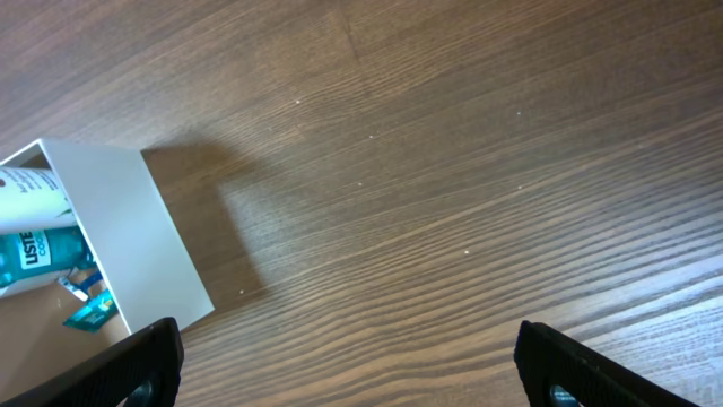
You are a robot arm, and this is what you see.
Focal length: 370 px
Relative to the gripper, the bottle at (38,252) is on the left.
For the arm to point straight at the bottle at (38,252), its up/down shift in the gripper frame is 9.5 cm down.
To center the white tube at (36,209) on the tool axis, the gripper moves 24.3 cm to the left and 4.7 cm down.
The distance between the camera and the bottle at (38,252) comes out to 30.7 cm.
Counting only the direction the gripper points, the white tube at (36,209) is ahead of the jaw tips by 17.3 cm.
